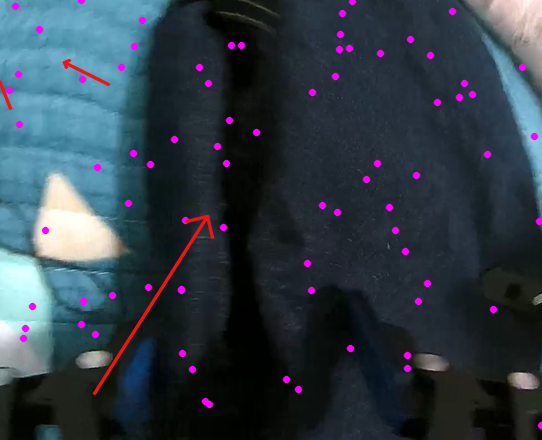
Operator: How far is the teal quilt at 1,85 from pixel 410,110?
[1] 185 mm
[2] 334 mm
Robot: [1] 185 mm
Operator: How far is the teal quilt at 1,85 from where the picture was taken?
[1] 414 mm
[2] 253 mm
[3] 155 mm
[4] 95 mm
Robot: [4] 95 mm
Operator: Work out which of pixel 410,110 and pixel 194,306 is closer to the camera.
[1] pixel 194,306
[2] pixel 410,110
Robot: [1] pixel 194,306
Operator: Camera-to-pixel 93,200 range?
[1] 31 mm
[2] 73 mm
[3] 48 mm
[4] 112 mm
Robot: [4] 112 mm
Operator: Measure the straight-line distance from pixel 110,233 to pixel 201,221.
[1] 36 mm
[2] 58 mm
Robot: [1] 36 mm
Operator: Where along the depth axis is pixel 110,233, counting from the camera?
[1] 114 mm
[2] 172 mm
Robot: [1] 114 mm
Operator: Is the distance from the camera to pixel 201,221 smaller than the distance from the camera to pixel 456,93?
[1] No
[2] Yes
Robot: [2] Yes
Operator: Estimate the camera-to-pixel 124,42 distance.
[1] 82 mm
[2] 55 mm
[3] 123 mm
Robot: [3] 123 mm
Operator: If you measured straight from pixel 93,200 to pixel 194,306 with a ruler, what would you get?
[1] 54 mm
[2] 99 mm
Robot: [1] 54 mm
